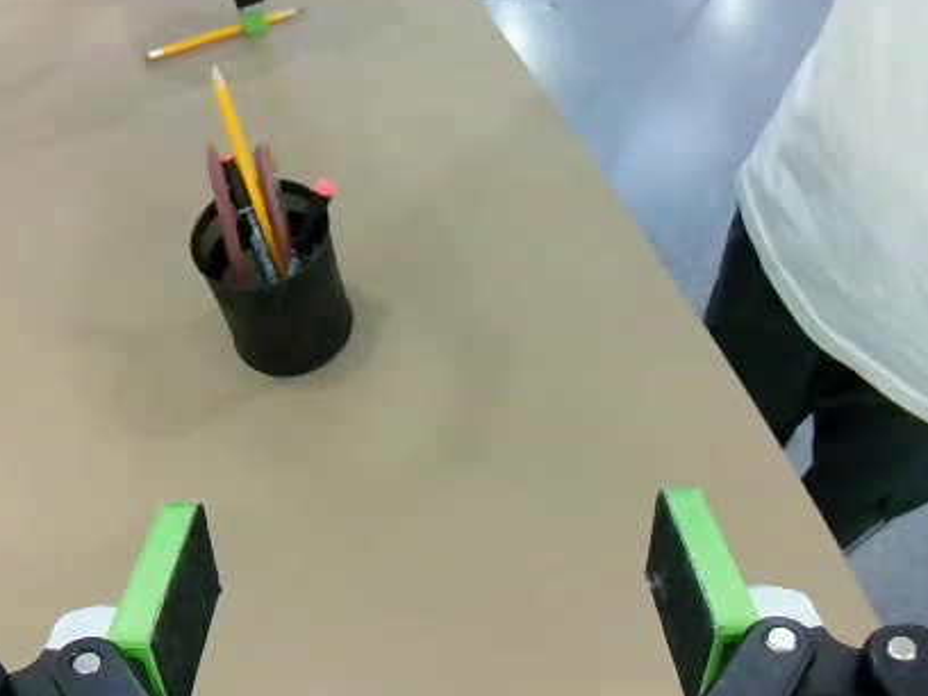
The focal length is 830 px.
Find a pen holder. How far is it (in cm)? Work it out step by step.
Position in the image: (290, 328)
Opposite edges: (219, 302), (336, 263)
Apparent size = √((336 − 219)² + (302 − 263)²) = 123 px
Physical size ≈ 7.2 cm
Distance from the camera = focal length × physical size ÷ apparent size = 830 × 7.2 ÷ 123 = 48.6 cm
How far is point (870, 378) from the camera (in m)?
0.60
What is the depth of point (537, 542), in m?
0.45
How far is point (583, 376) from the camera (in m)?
0.51
